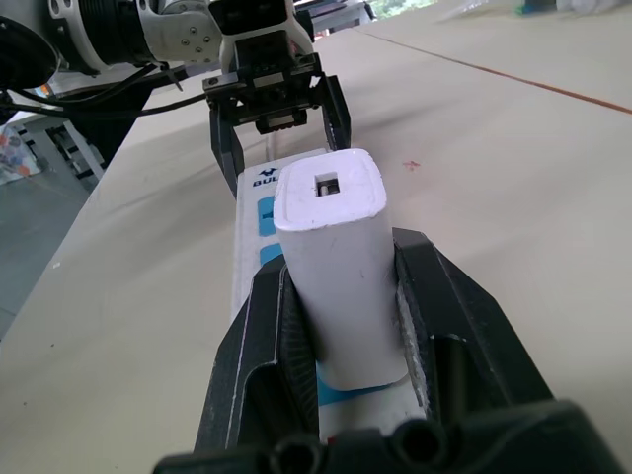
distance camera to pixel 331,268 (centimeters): 7.4
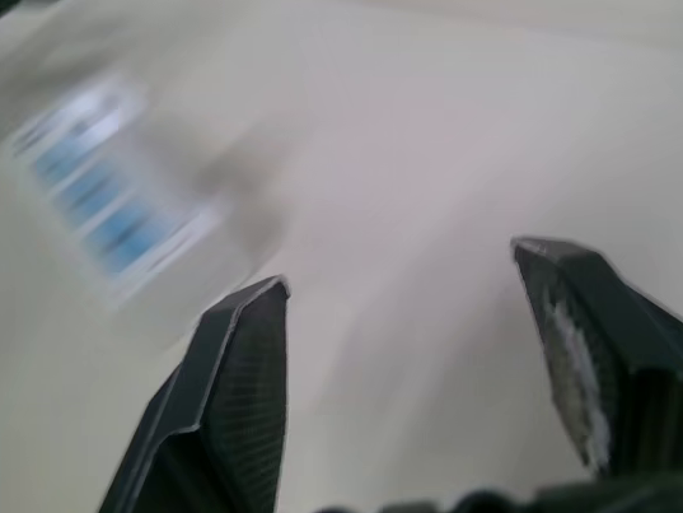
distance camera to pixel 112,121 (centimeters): 21.7
